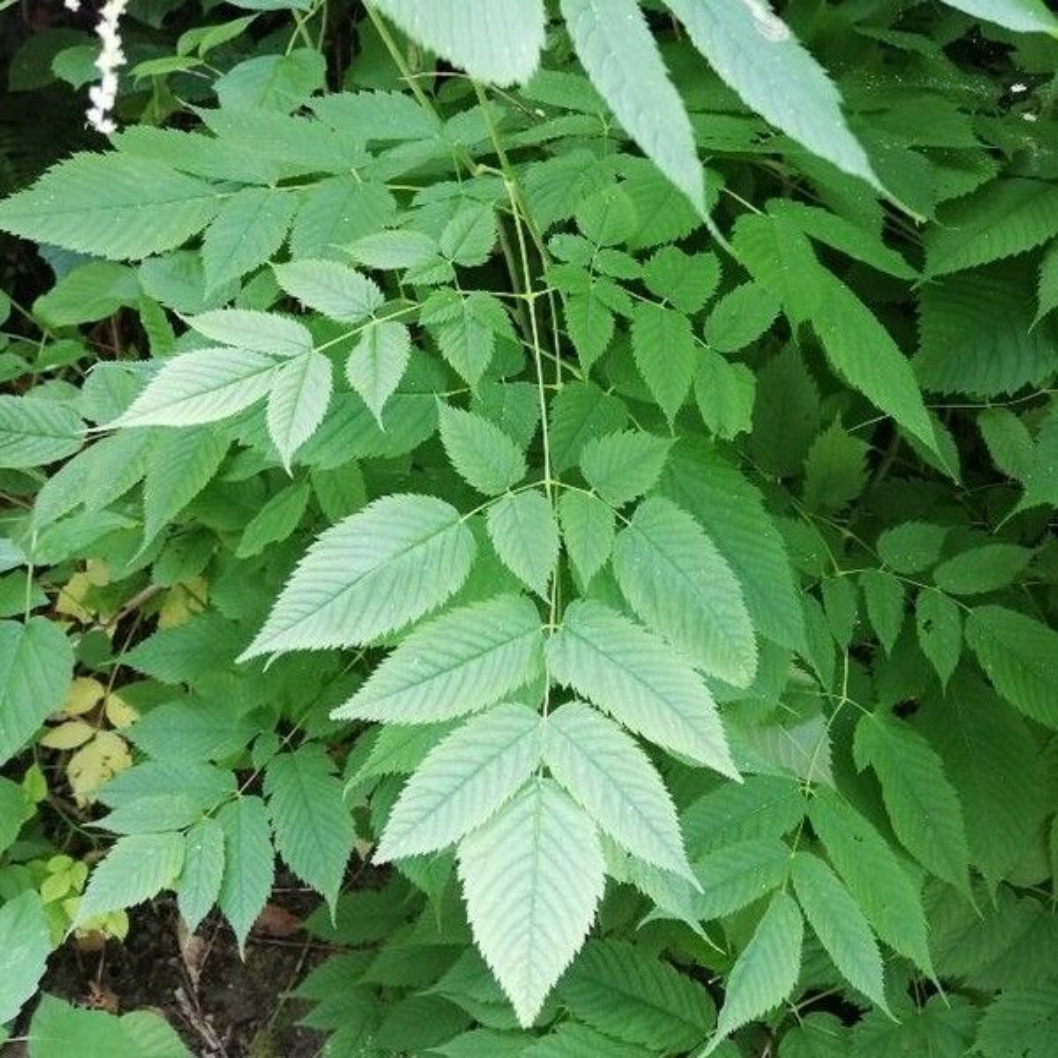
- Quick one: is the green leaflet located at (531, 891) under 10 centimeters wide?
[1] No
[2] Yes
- 2
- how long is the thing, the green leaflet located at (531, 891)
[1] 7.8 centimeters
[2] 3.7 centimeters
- 1
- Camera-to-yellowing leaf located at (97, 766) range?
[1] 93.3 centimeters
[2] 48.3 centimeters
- 1
